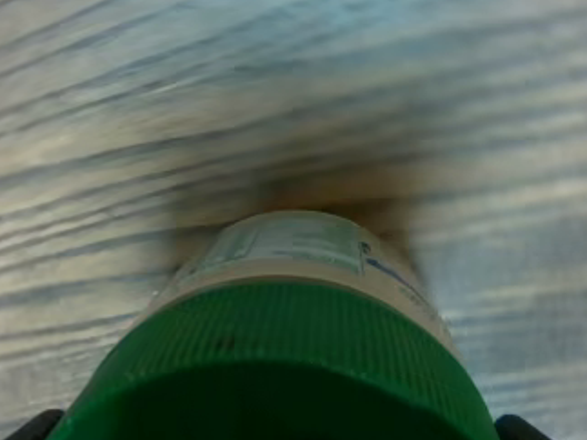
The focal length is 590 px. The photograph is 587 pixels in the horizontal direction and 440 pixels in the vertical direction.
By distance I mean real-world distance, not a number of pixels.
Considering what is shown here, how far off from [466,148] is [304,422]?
92mm

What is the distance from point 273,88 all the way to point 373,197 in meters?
0.035

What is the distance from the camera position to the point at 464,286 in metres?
0.146

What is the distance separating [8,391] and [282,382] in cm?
12.2

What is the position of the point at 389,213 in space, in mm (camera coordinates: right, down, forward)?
(23, -1, 144)

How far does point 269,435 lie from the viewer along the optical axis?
0.221 ft

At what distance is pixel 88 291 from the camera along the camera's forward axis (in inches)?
5.95

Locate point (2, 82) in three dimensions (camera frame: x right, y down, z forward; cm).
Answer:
(-7.0, -3.3, 14.2)

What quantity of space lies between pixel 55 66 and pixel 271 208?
62 mm

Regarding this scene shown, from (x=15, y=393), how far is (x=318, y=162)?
0.103 metres

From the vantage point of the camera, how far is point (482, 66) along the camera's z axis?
13.7cm

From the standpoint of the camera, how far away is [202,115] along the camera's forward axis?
142 mm

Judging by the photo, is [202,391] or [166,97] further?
[166,97]

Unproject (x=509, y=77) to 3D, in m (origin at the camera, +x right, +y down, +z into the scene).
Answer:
(0.050, -0.033, 0.137)

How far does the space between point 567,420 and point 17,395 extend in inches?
5.75

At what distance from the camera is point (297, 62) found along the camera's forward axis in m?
0.138

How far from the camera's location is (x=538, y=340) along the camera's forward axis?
0.148 metres

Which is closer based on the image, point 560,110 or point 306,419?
point 306,419

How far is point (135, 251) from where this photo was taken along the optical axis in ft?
0.487

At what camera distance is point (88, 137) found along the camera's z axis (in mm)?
144

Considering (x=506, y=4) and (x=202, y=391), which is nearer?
(x=202, y=391)
